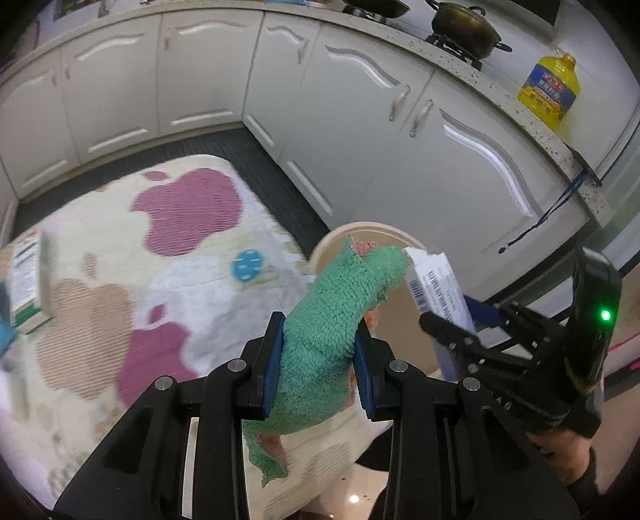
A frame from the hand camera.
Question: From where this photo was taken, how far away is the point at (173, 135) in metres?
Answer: 0.981 m

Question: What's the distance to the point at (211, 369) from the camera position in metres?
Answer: 0.164 m

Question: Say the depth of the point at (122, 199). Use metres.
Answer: 0.212 m

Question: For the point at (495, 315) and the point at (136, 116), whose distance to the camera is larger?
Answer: the point at (136, 116)

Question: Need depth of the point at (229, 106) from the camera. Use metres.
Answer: 1.048 m

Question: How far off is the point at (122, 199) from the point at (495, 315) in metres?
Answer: 0.403 m

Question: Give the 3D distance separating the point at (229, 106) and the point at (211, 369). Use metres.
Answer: 1.315 m

